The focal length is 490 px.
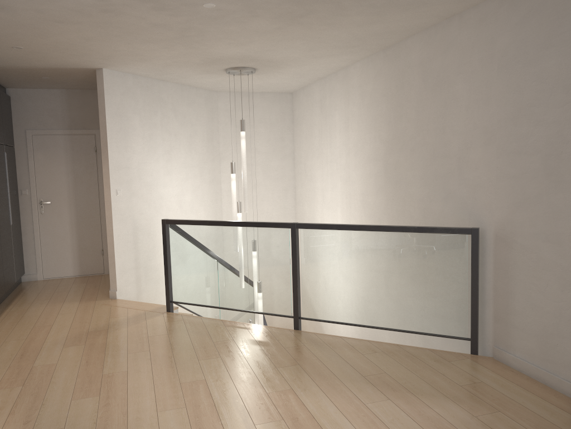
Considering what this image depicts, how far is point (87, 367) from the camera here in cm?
388

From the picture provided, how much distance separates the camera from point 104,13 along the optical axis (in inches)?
146

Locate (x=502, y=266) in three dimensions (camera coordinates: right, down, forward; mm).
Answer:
(1615, 389, 3686)

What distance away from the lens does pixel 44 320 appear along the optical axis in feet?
16.8

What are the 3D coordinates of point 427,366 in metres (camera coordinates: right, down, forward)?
(1.06, 1.13, 3.70)

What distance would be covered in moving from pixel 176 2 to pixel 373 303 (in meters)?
2.84

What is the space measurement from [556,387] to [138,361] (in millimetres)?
3045

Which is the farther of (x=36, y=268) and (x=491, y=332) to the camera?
(x=36, y=268)

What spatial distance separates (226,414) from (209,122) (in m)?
5.21

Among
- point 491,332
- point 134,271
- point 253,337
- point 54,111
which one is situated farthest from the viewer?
point 54,111

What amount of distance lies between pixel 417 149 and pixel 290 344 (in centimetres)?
215

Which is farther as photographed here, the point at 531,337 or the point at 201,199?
the point at 201,199

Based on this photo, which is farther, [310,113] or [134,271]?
[310,113]

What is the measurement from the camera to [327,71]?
626 centimetres

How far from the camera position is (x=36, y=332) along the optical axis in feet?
15.6

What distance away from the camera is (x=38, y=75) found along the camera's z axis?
5948mm

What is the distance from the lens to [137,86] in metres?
6.15

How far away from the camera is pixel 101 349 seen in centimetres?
426

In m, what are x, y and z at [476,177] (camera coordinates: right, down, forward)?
(1.51, -0.29, 3.90)

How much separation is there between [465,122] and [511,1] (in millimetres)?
924

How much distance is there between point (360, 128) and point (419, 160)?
4.24ft

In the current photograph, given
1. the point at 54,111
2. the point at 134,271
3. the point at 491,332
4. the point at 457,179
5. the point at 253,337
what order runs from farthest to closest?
the point at 54,111, the point at 134,271, the point at 253,337, the point at 457,179, the point at 491,332

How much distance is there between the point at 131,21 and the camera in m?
3.93
